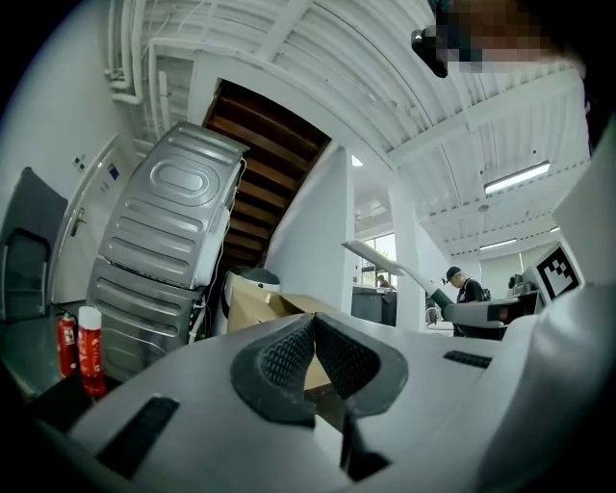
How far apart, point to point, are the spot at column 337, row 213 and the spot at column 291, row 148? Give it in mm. 960 mm
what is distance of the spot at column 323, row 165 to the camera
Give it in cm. 167.1 cm
